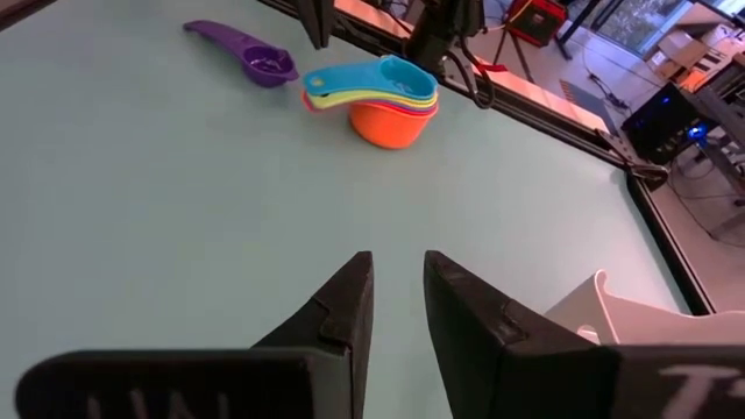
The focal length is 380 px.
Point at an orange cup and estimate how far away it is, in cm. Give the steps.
Pixel: (389, 127)
Edge pixels: (351, 125), (425, 126)
Apparent size = sqrt((425 - 351)^2 + (126 - 125)^2) = 74 px
True size: about 7.4 cm
Depth = focal length * true size / apparent size = 380 * 7.4 / 74 = 38.0 cm
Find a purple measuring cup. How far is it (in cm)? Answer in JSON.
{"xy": [268, 63], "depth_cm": 39.4}
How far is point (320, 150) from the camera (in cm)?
36.0
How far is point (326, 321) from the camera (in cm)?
6.6
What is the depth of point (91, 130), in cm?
27.8
